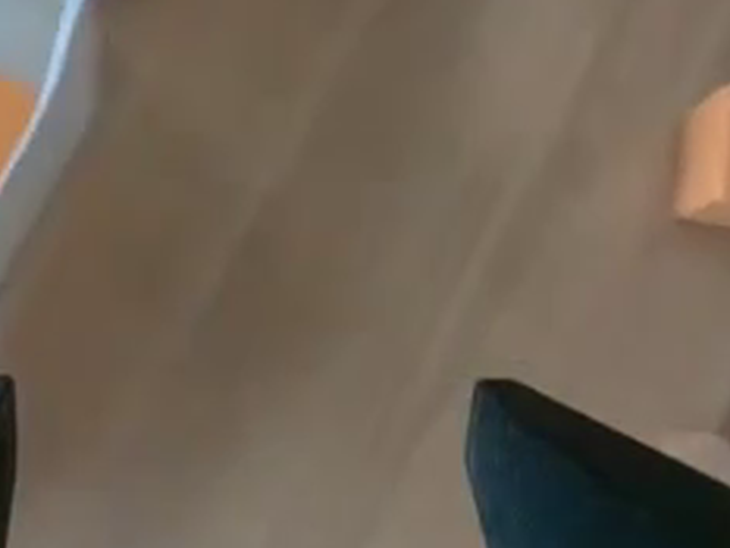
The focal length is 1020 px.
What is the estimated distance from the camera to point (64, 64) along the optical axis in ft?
0.726

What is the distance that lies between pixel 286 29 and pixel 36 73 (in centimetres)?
7.3

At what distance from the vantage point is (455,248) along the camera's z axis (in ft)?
0.939

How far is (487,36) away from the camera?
0.295 metres

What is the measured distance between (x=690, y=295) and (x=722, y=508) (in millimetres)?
216

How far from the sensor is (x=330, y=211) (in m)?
0.284

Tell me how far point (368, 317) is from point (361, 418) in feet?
0.089

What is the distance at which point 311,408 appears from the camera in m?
0.277

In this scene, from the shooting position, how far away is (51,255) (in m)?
0.276

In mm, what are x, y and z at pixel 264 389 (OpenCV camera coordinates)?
(-28, 31, 276)

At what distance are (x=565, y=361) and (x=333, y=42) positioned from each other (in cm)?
10.8

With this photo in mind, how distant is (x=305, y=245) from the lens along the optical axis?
0.282 m

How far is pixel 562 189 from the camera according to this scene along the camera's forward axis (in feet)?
0.956

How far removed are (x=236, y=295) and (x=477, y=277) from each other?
6.5 centimetres

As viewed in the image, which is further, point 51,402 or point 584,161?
point 584,161

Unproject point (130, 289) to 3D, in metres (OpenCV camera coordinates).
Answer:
(-0.065, 0.004, 0.276)

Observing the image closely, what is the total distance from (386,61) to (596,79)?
2.26 inches

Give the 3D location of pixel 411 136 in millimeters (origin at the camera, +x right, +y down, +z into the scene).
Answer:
(12, -38, 289)

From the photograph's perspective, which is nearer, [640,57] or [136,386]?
[136,386]

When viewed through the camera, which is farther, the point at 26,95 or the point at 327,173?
the point at 327,173

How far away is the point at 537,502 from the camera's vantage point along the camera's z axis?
9.5 cm
